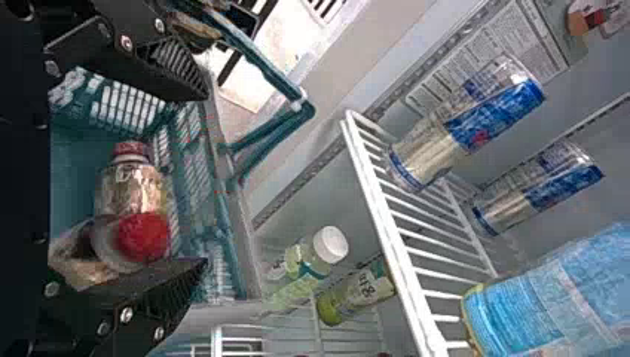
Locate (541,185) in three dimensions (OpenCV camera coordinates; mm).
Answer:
(236, 9, 341)

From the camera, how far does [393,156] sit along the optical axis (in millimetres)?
304

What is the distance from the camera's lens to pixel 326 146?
38.8cm

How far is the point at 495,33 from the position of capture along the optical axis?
310mm

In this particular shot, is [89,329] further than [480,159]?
No

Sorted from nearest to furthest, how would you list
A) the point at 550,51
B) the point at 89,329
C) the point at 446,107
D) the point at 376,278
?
the point at 89,329
the point at 446,107
the point at 550,51
the point at 376,278

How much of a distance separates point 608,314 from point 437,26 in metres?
0.252

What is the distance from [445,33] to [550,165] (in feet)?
0.588

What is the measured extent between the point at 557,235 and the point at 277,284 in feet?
1.286

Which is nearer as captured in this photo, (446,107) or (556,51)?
(446,107)

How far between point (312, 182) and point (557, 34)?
0.310m

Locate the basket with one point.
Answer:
(195,168)

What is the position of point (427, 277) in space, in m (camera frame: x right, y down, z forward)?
(0.081, 0.076, 0.243)

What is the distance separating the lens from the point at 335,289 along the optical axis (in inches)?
19.91

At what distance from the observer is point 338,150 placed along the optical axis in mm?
395

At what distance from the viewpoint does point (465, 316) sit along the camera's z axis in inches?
8.73

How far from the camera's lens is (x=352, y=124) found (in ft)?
1.030

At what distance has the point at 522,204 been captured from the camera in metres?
0.353
